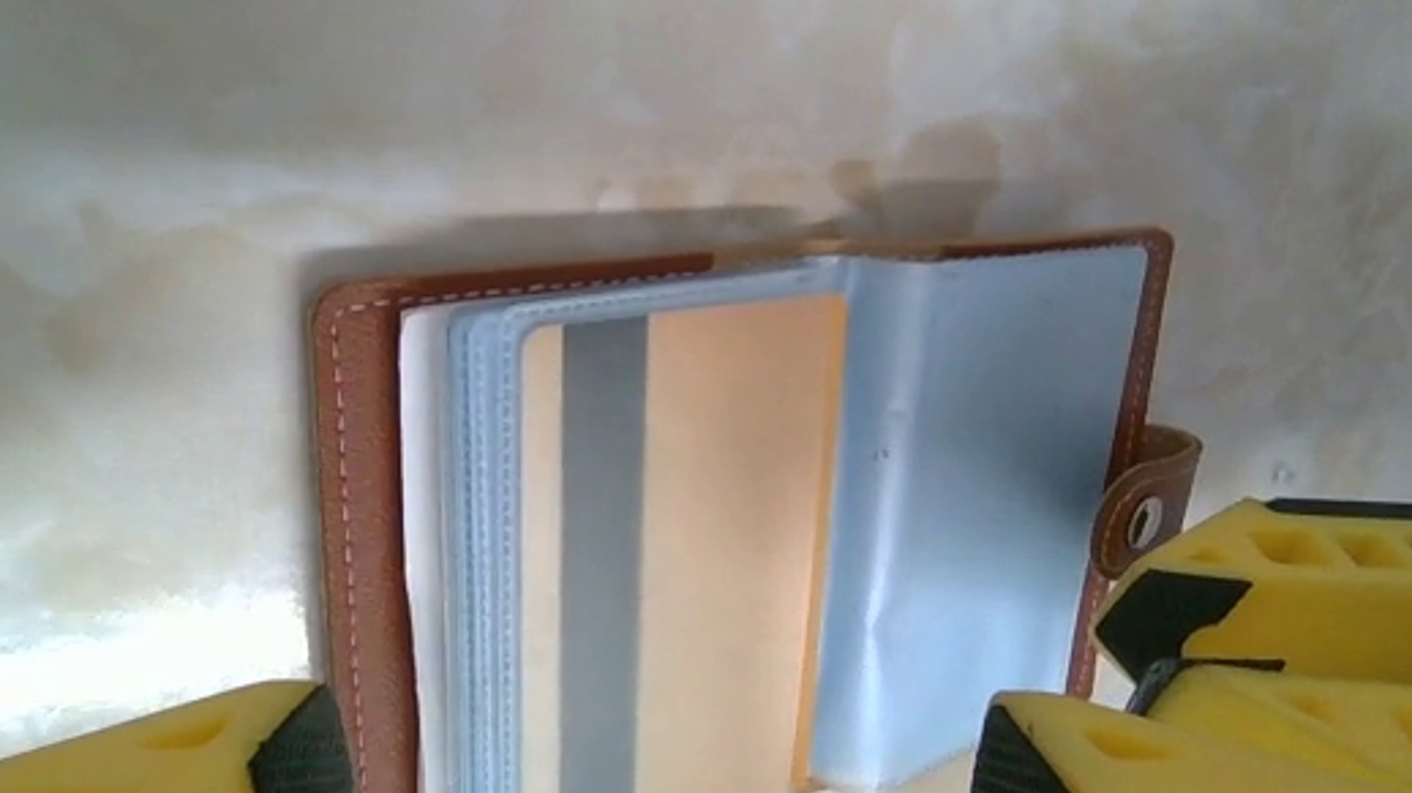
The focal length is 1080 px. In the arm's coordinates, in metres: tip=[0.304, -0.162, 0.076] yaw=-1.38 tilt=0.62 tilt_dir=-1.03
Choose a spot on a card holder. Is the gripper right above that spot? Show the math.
Card holder: pixel (355, 611)
Where the gripper would land: (431, 534)
Error right in the image ≈ -0.008 m
Error up in the image ≈ -0.011 m
Image right, in the arm's axes = (cos(yaw), sin(yaw)) = (cos(-1.38), sin(-1.38)) = (0.190, -0.982)
Image up, in the arm's axes = (-sin(yaw), cos(yaw)) = (0.982, 0.190)
Move = error right × image right + error up × image up = -0.008 × (0.190, -0.982) + (-0.011) × (0.982, 0.190) = (-0.012, 0.006) m
Goal = tip + move = (0.304, -0.162) + (-0.012, 0.006) = (0.292, -0.156) m
Length of the move = √((-0.012)² + 0.006²) = 0.013 m
Lined up (within 0.02 m)? 0.013 < 0.02, so yes
